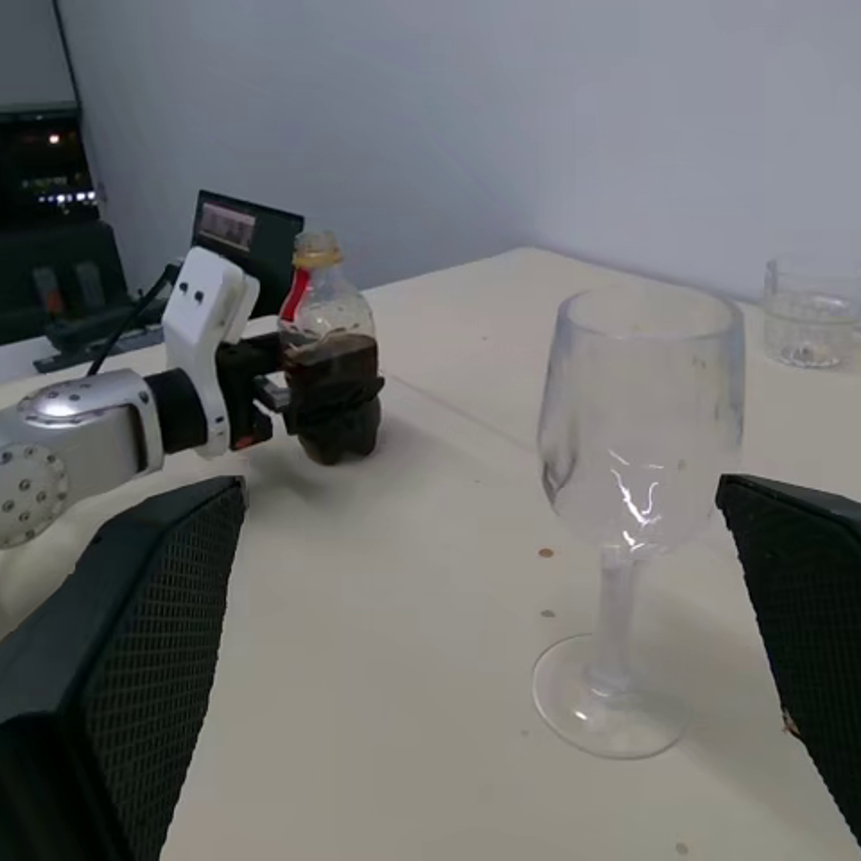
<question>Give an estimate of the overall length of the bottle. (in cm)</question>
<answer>14.9 cm</answer>
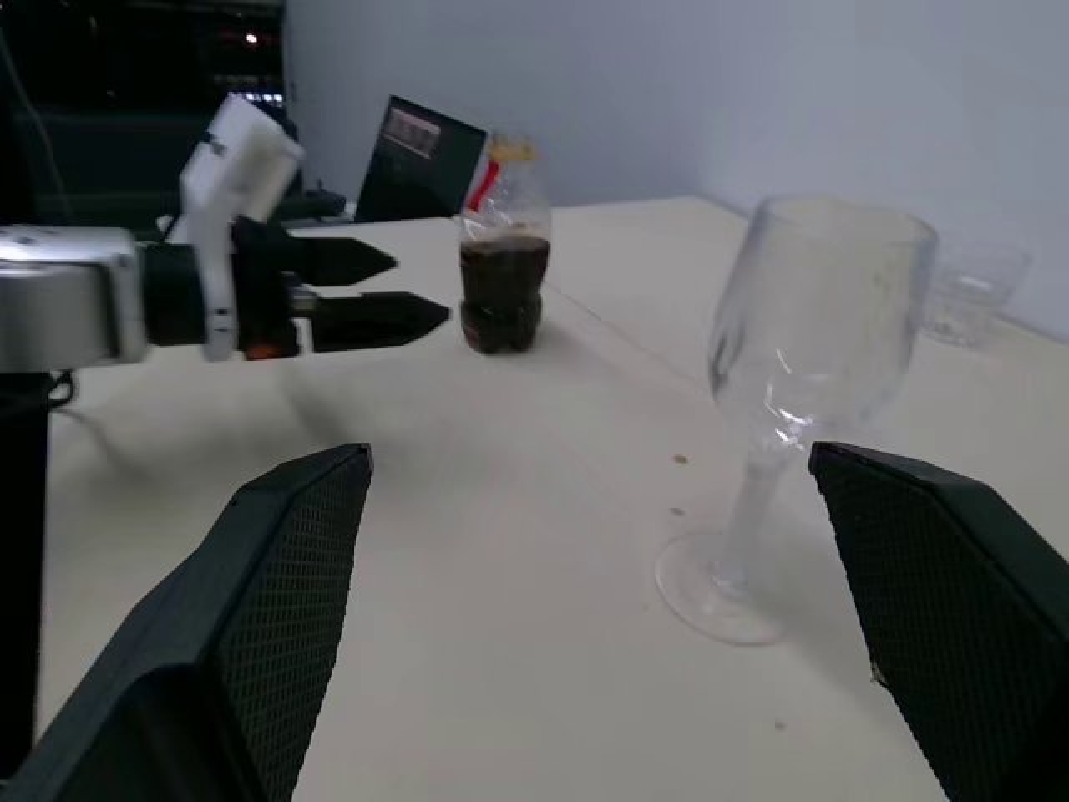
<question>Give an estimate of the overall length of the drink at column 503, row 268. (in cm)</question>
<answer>8.2 cm</answer>
